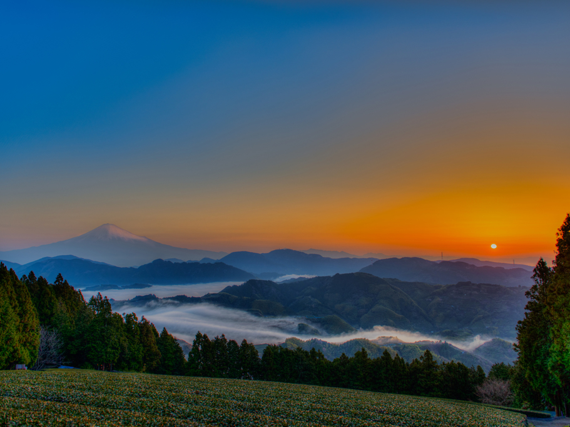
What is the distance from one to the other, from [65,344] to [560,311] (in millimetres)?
82989

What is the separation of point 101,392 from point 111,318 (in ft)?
149

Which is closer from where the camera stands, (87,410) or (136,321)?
(87,410)

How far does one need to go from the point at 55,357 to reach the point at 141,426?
5682 cm

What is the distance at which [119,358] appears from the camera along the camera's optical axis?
2768 inches

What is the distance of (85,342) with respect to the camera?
66613 millimetres

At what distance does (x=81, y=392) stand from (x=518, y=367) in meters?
59.7

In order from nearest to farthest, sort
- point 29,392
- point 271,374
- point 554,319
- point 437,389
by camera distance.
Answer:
point 29,392
point 554,319
point 437,389
point 271,374

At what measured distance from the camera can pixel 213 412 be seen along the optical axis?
26.5 metres

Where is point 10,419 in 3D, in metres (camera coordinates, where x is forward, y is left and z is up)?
(18.46, 15.61, -11.69)

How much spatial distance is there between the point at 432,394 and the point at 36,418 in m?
70.3

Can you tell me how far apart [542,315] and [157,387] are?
49830mm

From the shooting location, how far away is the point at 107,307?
242 ft

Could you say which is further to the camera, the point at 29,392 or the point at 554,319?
the point at 554,319

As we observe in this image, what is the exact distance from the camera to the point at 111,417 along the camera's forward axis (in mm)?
21955

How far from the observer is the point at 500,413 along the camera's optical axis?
36207 mm

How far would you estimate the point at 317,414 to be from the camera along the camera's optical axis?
1148 inches

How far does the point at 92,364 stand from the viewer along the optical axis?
6561 centimetres

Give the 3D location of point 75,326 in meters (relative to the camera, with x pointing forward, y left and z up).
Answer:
(70.43, 45.47, -24.40)

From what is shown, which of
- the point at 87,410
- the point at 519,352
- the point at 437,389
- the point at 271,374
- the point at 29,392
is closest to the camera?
the point at 87,410

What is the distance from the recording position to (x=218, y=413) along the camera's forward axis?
26184 millimetres

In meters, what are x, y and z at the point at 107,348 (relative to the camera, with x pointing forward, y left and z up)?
(65.67, 35.95, -27.31)

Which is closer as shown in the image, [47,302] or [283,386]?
[283,386]
